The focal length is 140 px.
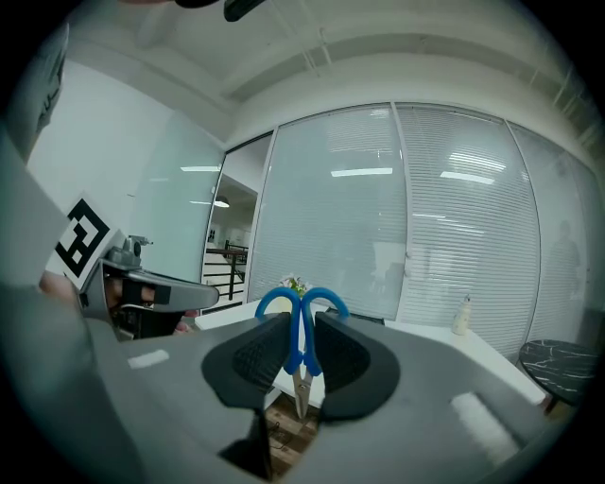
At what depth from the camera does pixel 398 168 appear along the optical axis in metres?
0.74

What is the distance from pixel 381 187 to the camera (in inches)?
30.95

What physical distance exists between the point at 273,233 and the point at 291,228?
166 mm

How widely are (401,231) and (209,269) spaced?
10.056ft

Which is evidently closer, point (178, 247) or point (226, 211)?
point (178, 247)

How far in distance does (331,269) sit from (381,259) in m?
0.30

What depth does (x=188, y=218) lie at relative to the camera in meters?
1.41

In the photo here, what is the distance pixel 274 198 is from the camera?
1154 millimetres

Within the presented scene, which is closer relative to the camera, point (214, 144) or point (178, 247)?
point (178, 247)

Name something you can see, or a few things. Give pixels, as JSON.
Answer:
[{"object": "slatted glass wall", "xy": [378, 217]}]

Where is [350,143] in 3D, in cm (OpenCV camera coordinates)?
(34.9, -73.6, 90.9)

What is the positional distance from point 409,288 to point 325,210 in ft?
2.28

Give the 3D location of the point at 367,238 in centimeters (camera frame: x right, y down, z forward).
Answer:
(37.7, -2.1, 79.8)

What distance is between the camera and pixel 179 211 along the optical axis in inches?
50.88

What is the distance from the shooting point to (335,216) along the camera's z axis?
2.965 ft

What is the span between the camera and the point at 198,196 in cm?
149.2

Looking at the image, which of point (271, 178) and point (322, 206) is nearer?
point (322, 206)

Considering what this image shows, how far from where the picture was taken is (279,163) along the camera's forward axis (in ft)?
3.91
